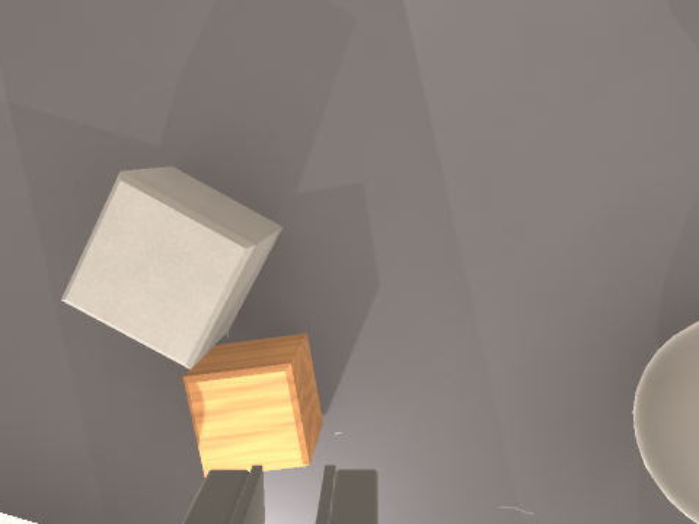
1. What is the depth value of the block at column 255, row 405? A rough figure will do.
Around 161mm.
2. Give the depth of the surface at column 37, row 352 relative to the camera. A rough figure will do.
Around 196mm.
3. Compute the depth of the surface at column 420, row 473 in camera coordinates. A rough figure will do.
Around 192mm.
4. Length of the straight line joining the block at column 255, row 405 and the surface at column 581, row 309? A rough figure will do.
Around 96mm.
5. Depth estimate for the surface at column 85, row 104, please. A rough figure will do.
Around 180mm.
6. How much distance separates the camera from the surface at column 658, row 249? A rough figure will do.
Around 172mm.
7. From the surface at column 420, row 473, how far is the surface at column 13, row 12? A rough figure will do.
Around 178mm.
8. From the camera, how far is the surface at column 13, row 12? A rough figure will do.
Around 177mm.
